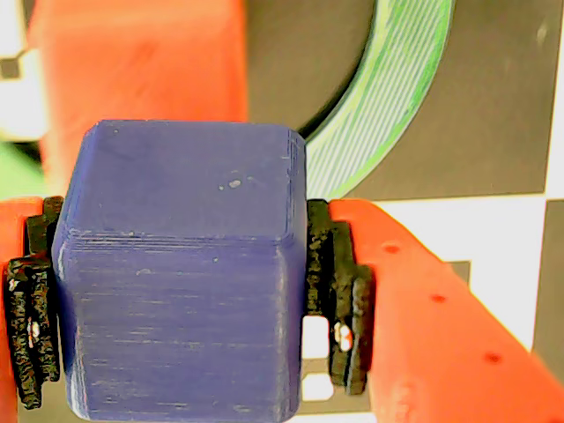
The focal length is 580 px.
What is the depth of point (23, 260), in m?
0.106
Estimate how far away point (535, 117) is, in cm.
23.6
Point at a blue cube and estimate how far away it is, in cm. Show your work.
Position in the image: (179, 244)
Endpoints: (55, 268), (304, 275)
Size in pixels = sqrt((304 - 55)^2 + (275 - 268)^2) = 249 px
Real size: about 4.6 cm
Distance = focal length * real size / size in pixels = 580 * 4.6 / 249 = 10.7 cm
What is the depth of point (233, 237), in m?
0.104
